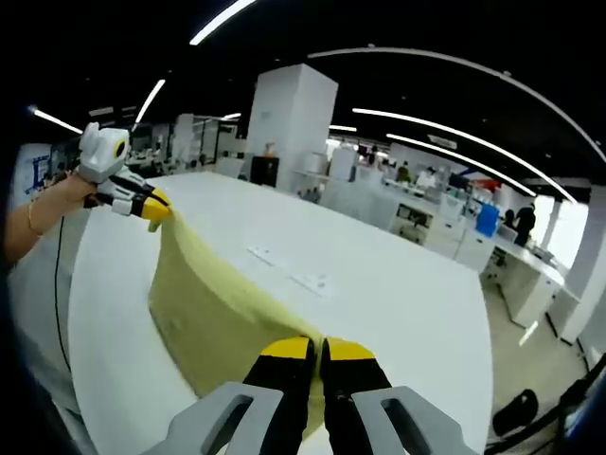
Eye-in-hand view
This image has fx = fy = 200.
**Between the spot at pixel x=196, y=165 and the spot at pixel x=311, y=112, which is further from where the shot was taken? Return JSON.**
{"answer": "spot at pixel x=196, y=165"}

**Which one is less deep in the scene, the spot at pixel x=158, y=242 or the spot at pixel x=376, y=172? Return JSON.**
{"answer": "spot at pixel x=158, y=242"}

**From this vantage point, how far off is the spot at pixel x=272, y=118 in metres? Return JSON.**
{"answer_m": 2.67}

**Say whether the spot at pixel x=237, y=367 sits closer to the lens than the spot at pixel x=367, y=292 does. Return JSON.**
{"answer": true}

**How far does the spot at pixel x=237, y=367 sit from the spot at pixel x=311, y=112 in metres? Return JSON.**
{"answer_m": 3.42}

